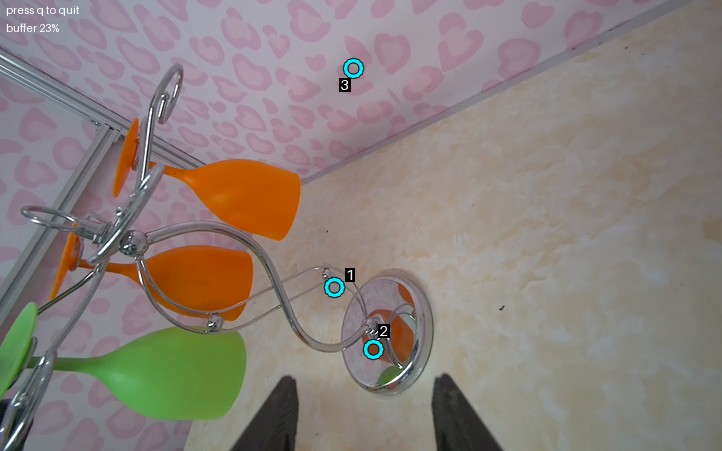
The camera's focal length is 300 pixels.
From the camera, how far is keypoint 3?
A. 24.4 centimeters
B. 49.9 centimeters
B
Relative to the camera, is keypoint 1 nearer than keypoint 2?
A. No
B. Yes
A
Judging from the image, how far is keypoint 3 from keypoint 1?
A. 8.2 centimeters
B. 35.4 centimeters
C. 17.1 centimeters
B
